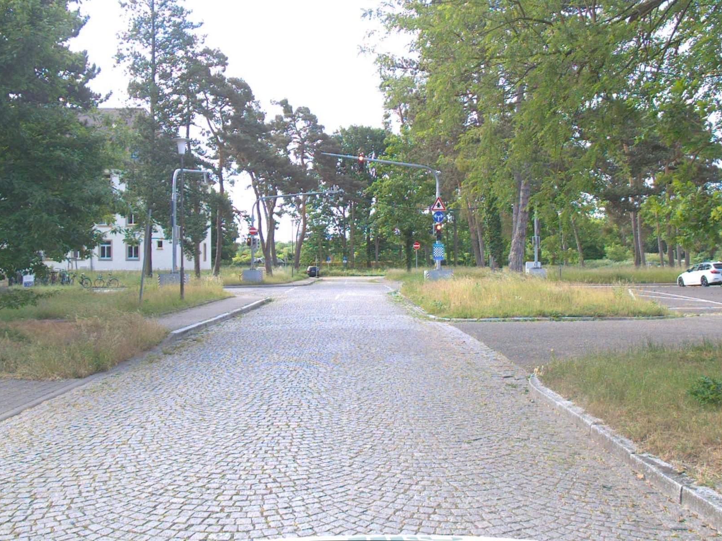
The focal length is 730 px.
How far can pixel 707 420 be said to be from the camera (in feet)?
19.8

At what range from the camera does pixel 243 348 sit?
13332mm

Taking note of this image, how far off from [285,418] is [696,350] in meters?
6.50

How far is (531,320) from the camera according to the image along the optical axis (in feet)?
62.9

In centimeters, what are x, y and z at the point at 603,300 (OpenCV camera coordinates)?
(714, 85, 2141)

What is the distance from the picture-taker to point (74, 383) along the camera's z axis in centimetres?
1037

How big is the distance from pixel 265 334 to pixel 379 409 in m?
8.72

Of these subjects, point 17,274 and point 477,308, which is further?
point 477,308

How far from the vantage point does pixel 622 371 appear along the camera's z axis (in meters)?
8.17

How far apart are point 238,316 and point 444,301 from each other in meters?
6.50

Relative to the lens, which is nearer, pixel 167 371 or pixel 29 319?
pixel 167 371

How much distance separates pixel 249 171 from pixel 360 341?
4514cm

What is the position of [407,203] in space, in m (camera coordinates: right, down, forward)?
(4.49, -6.14, 69.70)

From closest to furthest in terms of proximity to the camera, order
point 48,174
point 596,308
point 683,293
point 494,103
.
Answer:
point 494,103 < point 48,174 < point 596,308 < point 683,293

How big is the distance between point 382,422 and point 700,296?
23.8 m

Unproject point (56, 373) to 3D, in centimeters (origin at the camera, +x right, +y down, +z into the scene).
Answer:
(-444, 144, 1068)

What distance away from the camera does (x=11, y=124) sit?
12.7m

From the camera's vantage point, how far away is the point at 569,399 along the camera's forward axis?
812cm

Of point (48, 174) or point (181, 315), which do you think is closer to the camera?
point (48, 174)

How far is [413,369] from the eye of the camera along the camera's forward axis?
10.7m

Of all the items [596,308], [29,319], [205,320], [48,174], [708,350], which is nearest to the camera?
[708,350]

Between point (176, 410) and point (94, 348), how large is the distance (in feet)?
13.7

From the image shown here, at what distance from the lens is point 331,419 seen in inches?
284
